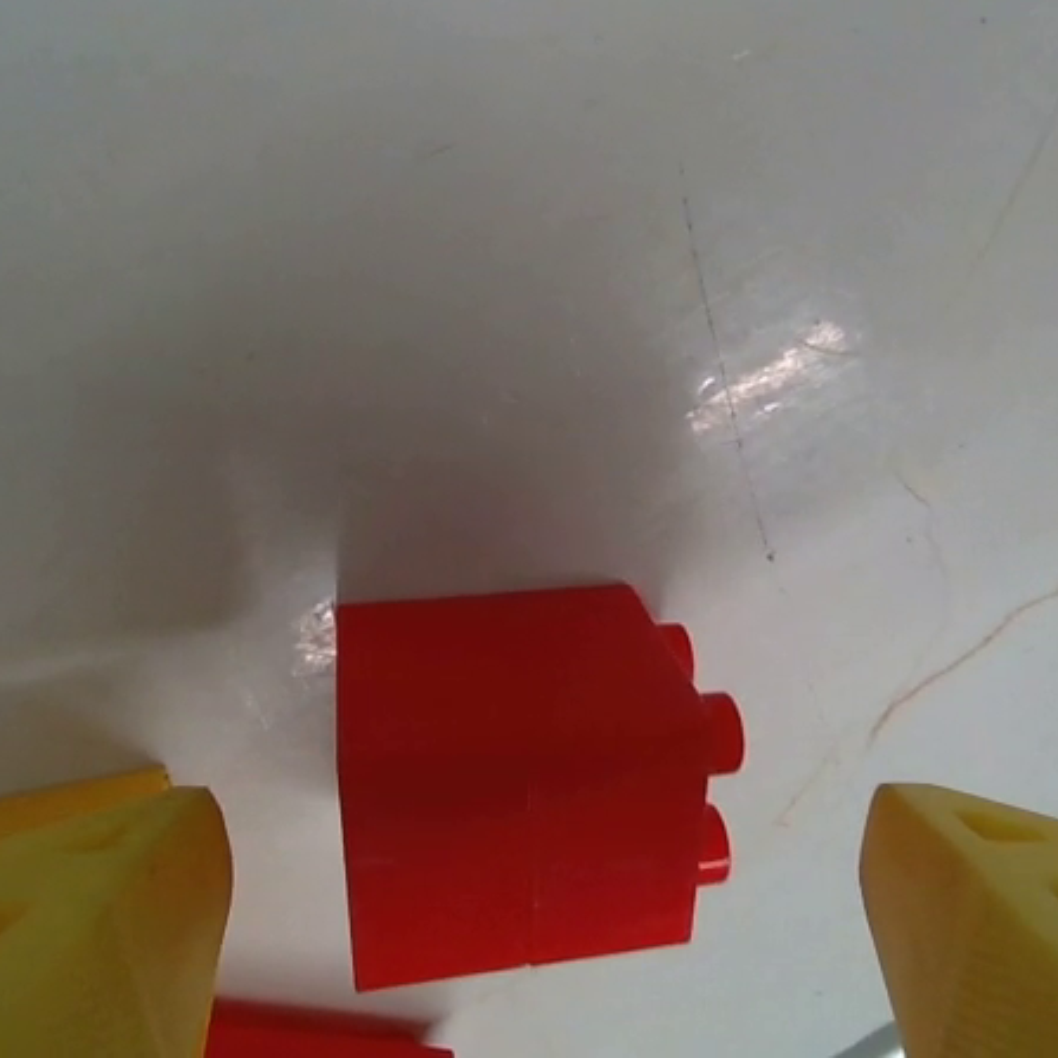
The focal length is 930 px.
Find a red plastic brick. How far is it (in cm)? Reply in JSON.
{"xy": [531, 739], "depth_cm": 9.4}
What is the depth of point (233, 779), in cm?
12.4
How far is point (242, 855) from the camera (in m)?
0.129
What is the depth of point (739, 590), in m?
0.127
